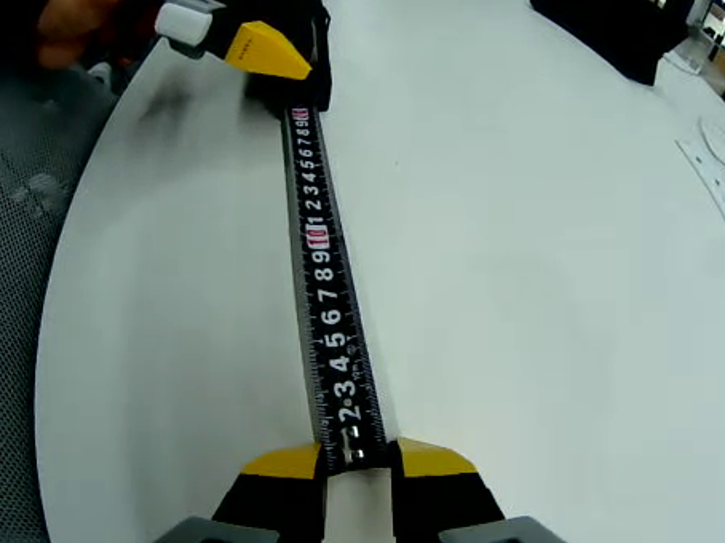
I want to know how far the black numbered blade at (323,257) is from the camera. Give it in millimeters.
Its depth is about 148 millimeters.
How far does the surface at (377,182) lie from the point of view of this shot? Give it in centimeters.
18.2 centimeters from the camera.
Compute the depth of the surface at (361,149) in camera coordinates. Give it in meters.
About 0.195 meters.
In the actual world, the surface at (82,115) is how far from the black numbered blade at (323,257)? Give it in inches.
I get 11.8 inches.
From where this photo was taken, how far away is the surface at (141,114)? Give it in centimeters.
The surface at (141,114) sits about 23.1 centimeters away.
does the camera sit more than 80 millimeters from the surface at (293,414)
Yep.
